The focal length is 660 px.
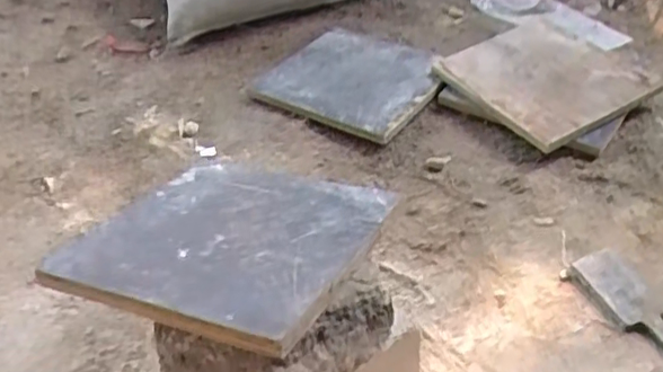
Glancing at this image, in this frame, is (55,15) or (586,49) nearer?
(586,49)

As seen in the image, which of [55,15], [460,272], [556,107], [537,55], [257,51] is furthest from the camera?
[55,15]

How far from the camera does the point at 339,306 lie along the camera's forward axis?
0.532m

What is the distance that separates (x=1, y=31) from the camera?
1.259m

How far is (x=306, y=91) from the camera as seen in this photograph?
3.414 feet

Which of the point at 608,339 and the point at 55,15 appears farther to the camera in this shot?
the point at 55,15

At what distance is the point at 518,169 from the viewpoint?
36.08 inches

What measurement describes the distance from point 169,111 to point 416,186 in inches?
15.95

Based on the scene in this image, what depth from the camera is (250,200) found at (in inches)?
26.23

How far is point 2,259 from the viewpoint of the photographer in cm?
78.5

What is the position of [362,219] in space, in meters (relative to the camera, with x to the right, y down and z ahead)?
(0.029, 0.031, 0.617)

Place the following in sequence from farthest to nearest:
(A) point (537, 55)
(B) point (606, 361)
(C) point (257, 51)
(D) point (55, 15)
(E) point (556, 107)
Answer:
(D) point (55, 15)
(C) point (257, 51)
(A) point (537, 55)
(E) point (556, 107)
(B) point (606, 361)

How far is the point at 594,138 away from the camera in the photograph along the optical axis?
92.2 centimetres

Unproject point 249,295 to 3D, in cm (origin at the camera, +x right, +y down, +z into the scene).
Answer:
(-6.4, 8.6, 51.8)

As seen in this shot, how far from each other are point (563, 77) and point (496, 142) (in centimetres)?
16.1

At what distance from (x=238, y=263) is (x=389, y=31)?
2.587 ft

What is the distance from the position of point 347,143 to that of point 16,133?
1.646ft

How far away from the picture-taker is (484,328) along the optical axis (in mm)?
707

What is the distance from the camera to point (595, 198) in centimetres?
84.6

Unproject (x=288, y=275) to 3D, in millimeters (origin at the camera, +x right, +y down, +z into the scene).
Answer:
(-36, 74, 545)

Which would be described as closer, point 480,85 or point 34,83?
point 480,85

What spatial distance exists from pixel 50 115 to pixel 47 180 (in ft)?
0.582

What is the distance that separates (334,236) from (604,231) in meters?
0.391
